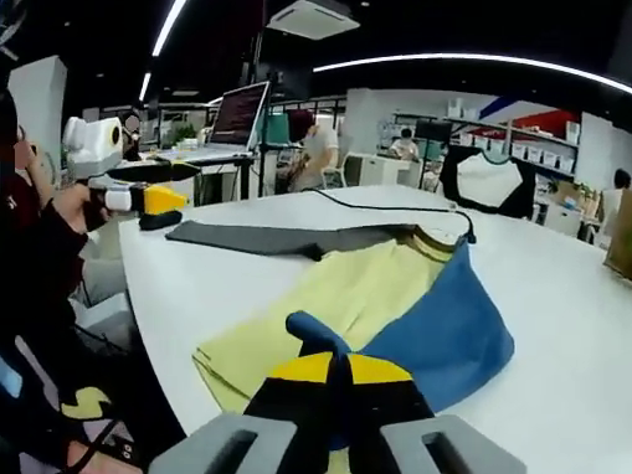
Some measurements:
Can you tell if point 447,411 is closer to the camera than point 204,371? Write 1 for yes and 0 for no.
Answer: 1
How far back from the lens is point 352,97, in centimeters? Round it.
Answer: Around 609 cm.
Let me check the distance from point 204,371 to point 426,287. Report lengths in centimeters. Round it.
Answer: Around 29 cm.
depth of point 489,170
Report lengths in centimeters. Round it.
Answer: Around 99 cm.
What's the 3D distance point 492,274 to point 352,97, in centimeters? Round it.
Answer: Around 684 cm.
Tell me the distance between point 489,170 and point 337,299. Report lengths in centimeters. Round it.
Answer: Around 111 cm.
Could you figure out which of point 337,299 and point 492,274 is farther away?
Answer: Point 492,274.
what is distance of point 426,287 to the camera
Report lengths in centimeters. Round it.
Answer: Around 33 cm.
